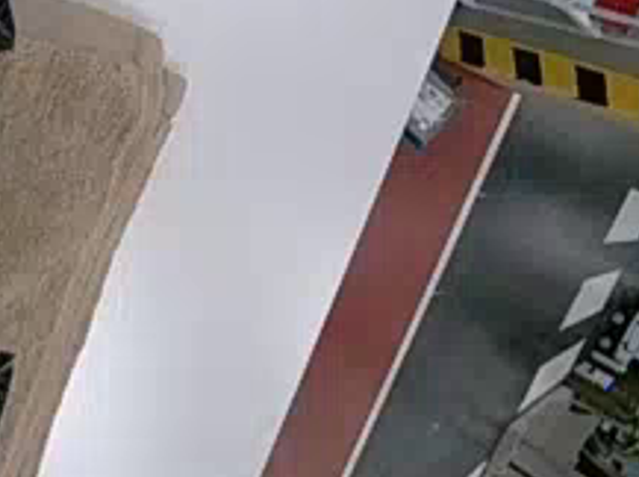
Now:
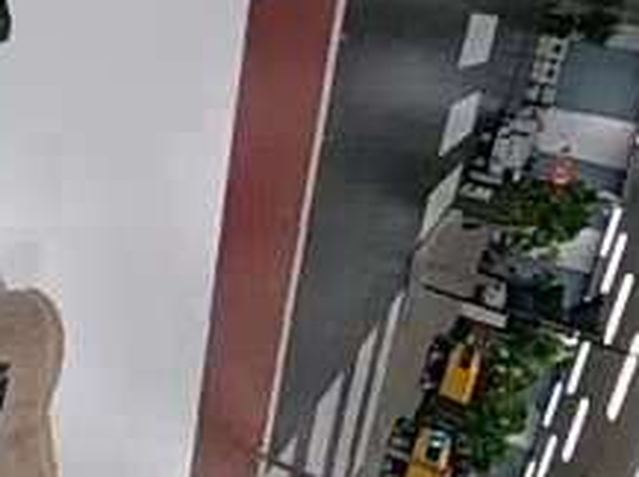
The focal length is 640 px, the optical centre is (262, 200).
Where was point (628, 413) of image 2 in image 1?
out of view
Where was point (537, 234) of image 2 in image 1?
out of view
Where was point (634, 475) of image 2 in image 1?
out of view
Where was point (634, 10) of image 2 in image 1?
out of view
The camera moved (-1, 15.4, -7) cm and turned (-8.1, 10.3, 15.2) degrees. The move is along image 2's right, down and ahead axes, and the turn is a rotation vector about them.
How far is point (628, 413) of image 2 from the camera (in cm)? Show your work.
In image 1: out of view, so can't triangulate
Depth ≈ 723.4 cm
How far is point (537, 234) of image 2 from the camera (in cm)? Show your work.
In image 1: out of view, so can't triangulate
Depth ≈ 867.6 cm
